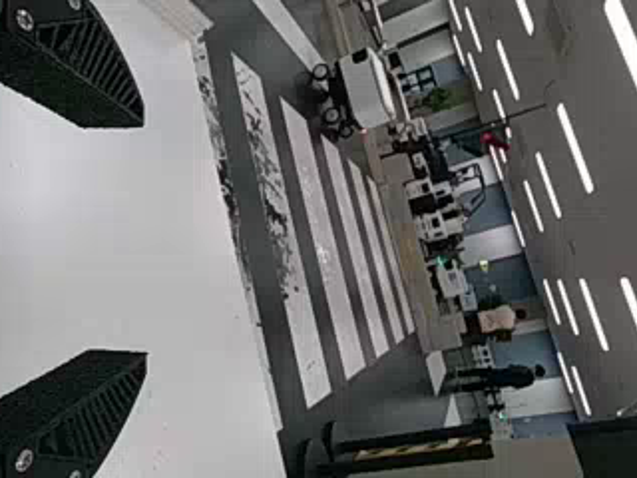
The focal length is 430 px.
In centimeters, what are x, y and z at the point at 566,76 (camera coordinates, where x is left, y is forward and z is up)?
(-311.5, 551.3, 204.9)

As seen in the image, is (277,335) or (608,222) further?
(608,222)

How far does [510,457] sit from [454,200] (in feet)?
26.255

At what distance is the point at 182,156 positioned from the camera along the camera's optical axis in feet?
1.818

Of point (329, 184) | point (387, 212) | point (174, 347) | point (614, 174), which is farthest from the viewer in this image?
point (387, 212)

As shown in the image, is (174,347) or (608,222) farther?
(608,222)

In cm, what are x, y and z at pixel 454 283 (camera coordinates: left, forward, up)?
(-275.0, 887.1, -90.9)

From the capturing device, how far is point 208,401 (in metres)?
0.468

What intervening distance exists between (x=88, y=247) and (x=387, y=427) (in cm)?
373.1

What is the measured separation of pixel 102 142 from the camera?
42.9 centimetres

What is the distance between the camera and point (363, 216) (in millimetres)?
5062

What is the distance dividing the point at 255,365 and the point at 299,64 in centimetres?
421.6

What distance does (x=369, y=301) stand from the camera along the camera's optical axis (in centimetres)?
421.4

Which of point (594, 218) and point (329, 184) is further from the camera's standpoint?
point (594, 218)

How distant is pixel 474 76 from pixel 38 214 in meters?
13.570

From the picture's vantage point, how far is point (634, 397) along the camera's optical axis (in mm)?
6580

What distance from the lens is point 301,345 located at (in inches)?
99.93

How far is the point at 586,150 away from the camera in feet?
18.221

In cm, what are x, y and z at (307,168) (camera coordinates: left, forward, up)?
(9.7, 359.8, 58.8)

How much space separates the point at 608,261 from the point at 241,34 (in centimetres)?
566.5

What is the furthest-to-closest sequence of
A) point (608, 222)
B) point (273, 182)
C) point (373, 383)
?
point (608, 222) → point (373, 383) → point (273, 182)

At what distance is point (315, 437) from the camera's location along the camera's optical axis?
238.0 cm

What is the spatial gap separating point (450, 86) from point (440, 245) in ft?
20.969
